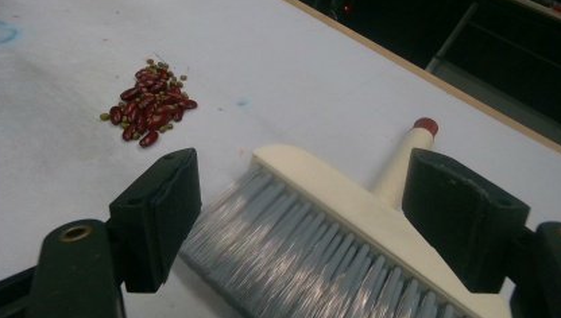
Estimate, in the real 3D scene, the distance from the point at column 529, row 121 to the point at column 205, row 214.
173.8 centimeters

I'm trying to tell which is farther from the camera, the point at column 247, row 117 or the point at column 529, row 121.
the point at column 529, row 121

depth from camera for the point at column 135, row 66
24.4 centimeters

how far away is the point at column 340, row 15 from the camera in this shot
180.5 centimeters

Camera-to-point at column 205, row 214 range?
16.1 centimeters

